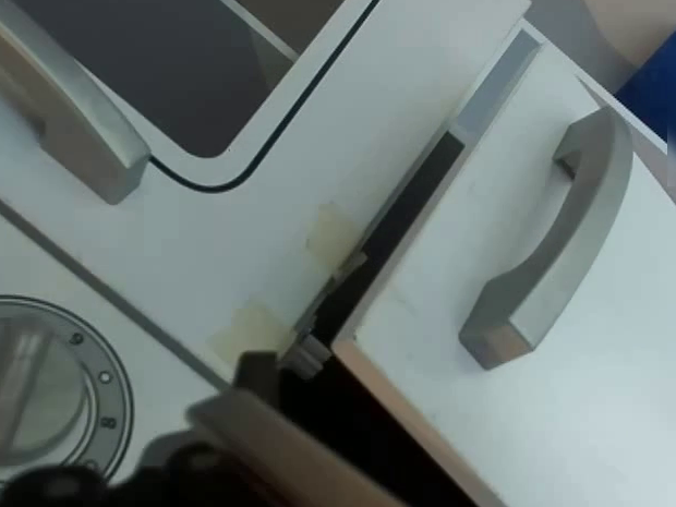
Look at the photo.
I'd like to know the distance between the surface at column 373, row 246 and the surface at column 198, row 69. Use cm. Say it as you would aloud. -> nine centimetres
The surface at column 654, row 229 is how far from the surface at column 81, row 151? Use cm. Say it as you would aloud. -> twenty-one centimetres
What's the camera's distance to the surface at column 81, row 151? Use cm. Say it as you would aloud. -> twenty-two centimetres
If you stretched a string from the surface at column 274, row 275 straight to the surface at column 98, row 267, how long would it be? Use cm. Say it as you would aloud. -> five centimetres
